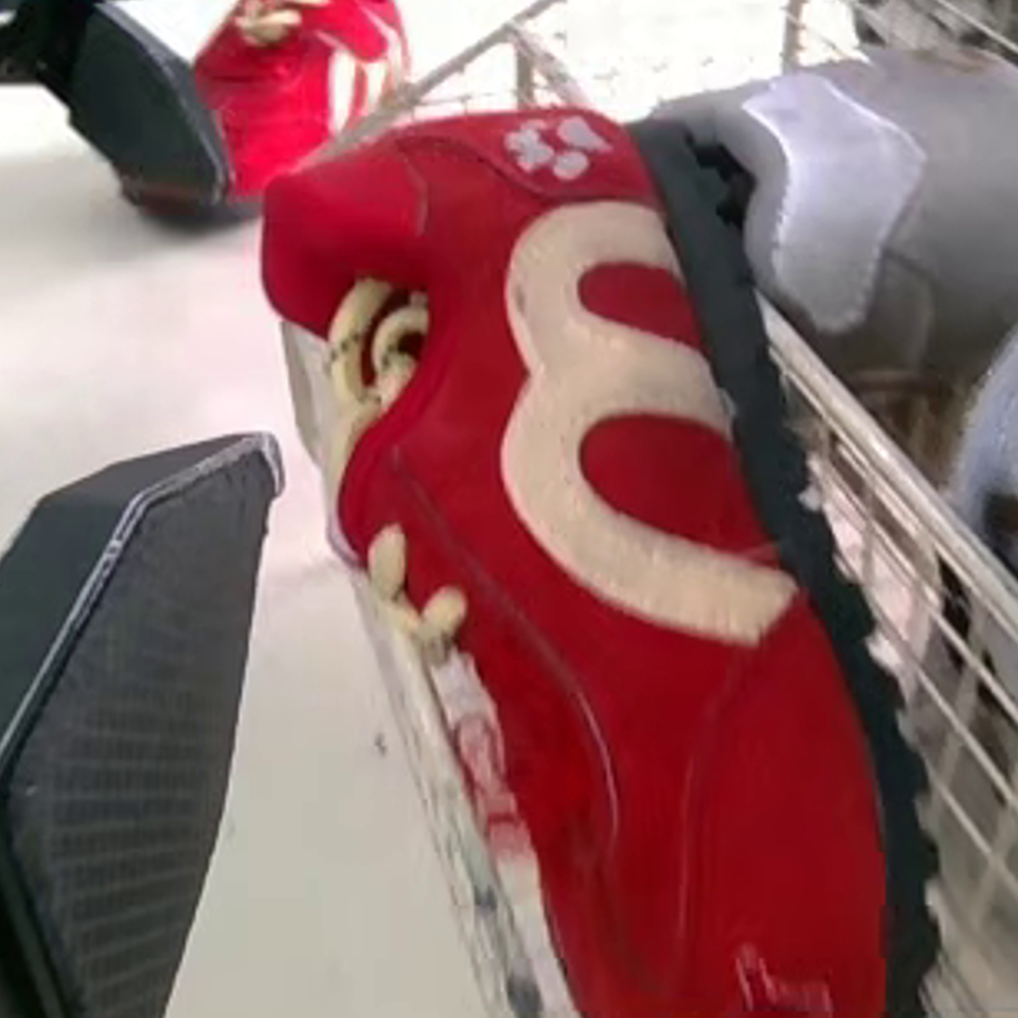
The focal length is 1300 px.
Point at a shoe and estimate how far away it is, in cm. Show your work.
Position in the image: (565, 462)
Opposite edges: (445, 663), (826, 528)
Apparent size = sqrt((826 - 445)**2 + (663 - 528)**2) = 404 px
Actual size ~ 5.6 cm
Depth = focal length * actual size / apparent size = 1300 * 5.6 / 404 = 18.0 cm
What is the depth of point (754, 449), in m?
0.177
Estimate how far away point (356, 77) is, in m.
0.553
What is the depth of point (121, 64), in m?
0.261
